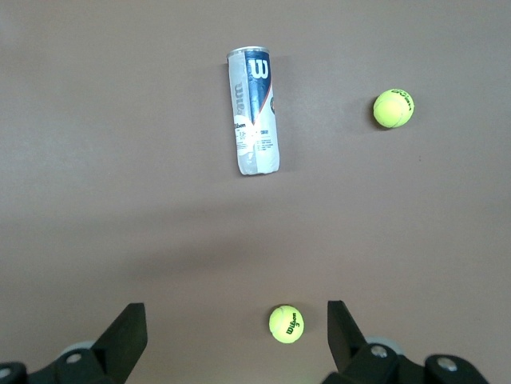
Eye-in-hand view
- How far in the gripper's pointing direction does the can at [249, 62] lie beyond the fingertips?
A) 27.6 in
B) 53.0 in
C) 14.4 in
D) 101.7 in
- C
